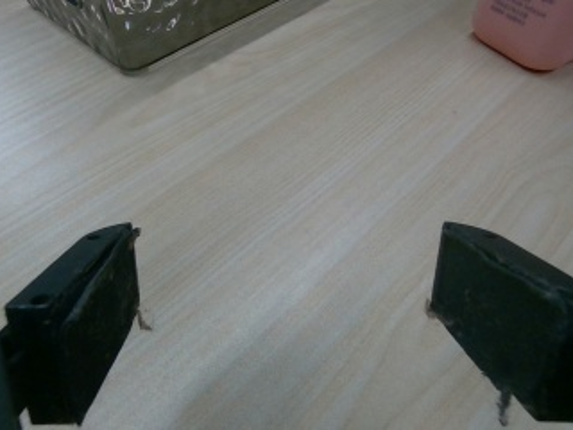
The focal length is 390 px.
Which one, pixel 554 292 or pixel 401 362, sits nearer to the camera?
pixel 554 292

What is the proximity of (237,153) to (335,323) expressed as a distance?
0.099 m

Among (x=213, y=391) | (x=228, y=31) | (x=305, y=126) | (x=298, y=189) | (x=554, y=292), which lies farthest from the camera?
(x=228, y=31)

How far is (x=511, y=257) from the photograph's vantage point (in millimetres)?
78

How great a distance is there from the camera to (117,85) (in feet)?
0.754

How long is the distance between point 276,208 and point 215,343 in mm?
66

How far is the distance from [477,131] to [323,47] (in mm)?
113

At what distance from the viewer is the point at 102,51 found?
23.9cm

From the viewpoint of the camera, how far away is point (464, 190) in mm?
191

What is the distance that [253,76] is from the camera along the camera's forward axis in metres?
0.240

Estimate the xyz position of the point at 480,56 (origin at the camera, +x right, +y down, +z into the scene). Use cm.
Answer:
(12.6, -10.3, 26.2)

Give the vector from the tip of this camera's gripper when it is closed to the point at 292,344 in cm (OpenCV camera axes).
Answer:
(0.1, 4.0, 2.8)

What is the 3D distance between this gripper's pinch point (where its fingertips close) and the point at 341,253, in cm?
5.8

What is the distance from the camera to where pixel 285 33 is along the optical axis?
0.894 feet

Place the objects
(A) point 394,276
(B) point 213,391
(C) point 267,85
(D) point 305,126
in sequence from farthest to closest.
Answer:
(C) point 267,85, (D) point 305,126, (A) point 394,276, (B) point 213,391

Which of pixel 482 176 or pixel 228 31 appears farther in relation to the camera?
pixel 228 31

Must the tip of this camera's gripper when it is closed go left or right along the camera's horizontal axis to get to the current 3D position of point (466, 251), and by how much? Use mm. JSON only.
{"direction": "right", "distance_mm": 37}

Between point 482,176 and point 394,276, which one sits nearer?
point 394,276

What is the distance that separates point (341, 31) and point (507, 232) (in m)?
0.178

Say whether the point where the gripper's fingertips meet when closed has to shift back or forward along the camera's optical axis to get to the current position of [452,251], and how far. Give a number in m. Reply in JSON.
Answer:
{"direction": "back", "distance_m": 0.025}

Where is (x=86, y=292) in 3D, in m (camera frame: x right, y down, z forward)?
(-0.037, 0.015, 0.070)

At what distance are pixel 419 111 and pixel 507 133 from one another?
0.152 ft

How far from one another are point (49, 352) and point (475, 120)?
0.748 ft

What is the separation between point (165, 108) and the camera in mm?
219

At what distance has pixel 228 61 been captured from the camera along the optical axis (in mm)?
248

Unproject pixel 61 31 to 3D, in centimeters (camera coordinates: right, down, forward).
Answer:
(-16.2, -13.3, 26.6)

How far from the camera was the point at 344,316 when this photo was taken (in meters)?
0.150
